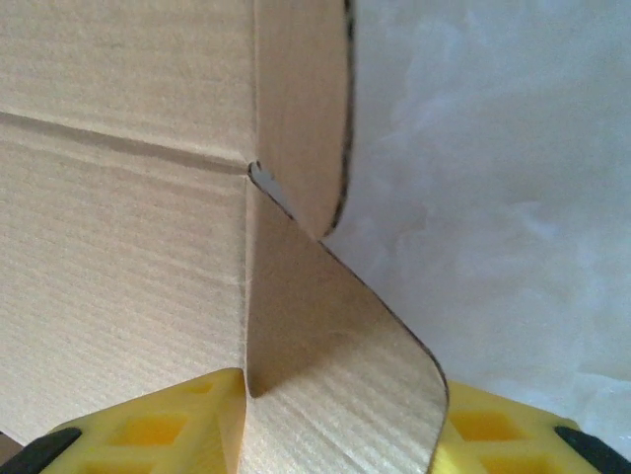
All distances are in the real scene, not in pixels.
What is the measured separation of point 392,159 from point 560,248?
0.238 feet

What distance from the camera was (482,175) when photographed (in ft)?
0.498

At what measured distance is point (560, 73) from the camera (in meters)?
0.142

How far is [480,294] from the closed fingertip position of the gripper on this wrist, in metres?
0.089

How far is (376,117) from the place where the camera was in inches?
6.55

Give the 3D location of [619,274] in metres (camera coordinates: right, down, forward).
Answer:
(0.108, 0.012, 0.136)

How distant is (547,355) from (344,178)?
0.350ft

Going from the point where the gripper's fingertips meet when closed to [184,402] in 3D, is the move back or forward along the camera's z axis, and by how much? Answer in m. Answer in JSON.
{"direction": "back", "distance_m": 0.018}

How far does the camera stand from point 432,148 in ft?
0.520

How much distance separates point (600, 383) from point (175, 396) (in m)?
0.147

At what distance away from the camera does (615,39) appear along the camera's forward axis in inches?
5.34

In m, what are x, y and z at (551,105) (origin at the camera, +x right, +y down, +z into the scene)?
(0.088, -0.051, 0.143)

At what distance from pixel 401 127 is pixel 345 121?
0.084 ft

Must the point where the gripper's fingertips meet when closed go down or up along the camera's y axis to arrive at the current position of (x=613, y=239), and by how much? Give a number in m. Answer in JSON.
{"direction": "up", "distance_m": 0.036}

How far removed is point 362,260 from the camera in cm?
17.0

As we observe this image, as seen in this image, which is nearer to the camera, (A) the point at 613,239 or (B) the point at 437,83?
(A) the point at 613,239

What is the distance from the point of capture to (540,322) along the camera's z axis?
0.146 meters

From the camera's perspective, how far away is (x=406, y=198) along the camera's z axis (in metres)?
0.163

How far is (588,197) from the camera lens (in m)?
0.139

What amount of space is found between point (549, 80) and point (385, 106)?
0.062 m

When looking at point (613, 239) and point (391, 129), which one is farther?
point (391, 129)

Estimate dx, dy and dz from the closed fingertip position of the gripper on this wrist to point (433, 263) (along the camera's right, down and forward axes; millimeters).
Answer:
(48, -26, 66)

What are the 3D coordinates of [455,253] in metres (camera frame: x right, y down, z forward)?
(0.057, 0.005, 0.156)

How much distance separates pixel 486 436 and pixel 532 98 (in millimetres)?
127
